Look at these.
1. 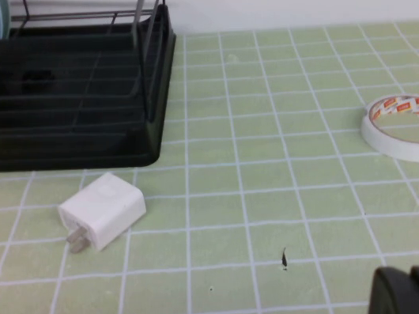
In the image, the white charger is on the left.
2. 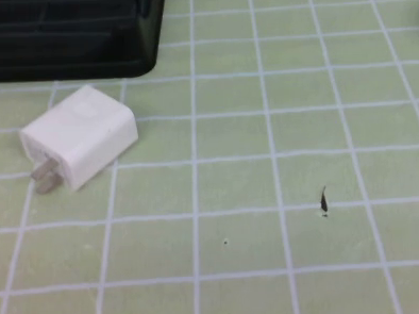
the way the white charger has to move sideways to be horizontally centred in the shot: right.
